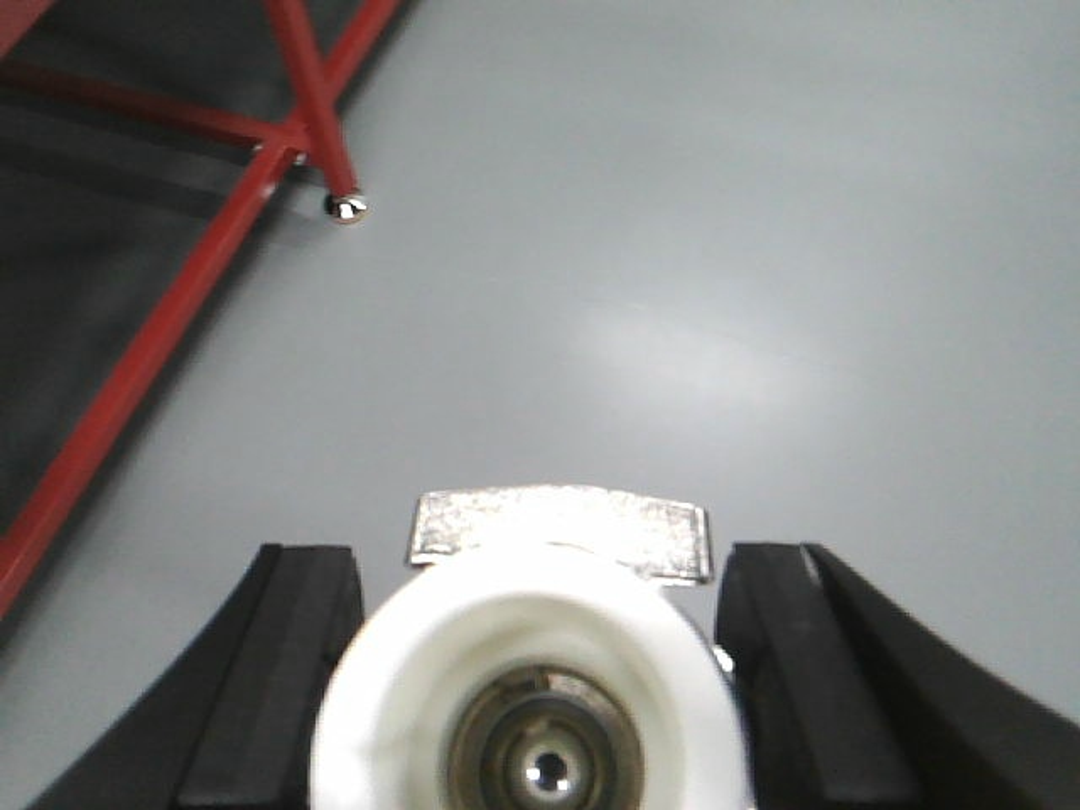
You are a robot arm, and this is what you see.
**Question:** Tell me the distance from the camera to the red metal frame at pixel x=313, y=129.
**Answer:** About 1319 mm

